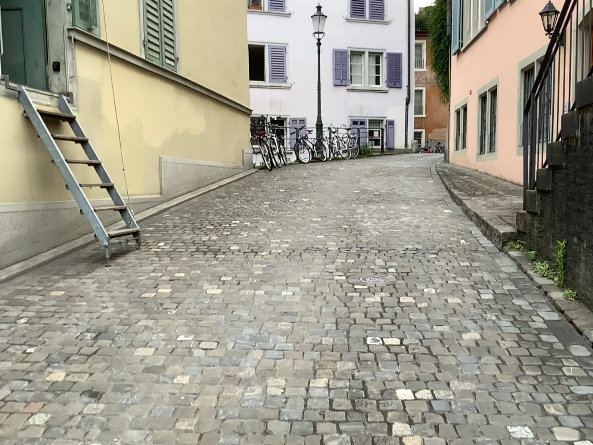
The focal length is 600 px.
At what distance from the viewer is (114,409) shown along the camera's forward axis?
2.60 metres

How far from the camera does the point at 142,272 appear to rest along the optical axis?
15.3 ft

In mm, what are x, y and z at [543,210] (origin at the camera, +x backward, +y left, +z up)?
(-4497, -1874, 89)

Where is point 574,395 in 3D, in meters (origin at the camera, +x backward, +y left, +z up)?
(-2.72, -1.28, -0.80)

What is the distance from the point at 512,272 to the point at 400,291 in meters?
1.09

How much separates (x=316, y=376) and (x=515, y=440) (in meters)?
0.96

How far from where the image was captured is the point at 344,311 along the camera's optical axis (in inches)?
149

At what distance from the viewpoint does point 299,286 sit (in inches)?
169

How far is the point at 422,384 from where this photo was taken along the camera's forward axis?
9.29ft

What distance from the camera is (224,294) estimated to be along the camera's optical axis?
4.12 m

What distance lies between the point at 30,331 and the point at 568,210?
3474mm

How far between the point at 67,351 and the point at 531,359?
8.06 ft

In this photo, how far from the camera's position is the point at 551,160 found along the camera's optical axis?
4269 millimetres

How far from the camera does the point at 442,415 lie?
2564mm

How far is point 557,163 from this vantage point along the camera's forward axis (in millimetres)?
4167

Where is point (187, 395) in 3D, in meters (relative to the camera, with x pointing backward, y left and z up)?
(-2.73, 0.50, -0.79)

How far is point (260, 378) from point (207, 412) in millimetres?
382
